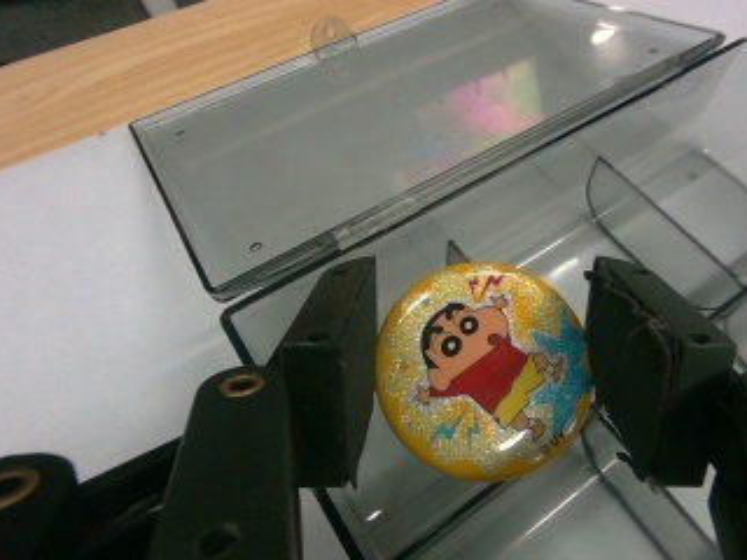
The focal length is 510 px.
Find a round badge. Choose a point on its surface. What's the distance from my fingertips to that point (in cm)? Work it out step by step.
Where the fingertips would meet: at (481, 289), depth ≈ 11.2 cm
Round badge: at (482, 379), depth ≈ 8.8 cm
Ahead = object depth − fingertip depth = 8.8 − 11.2 = -2.4 cm
Right of the fingertips ≈ -0.2 cm
Down from the fingertips ≈ 1.5 cm
Straight-line distance = √(ahead² + right² + down²) = √((-2.4)² + (-0.2)² + 1.5²) = 2.8 cm
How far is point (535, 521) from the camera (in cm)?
13.1
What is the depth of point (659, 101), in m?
0.164
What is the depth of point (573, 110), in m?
0.149
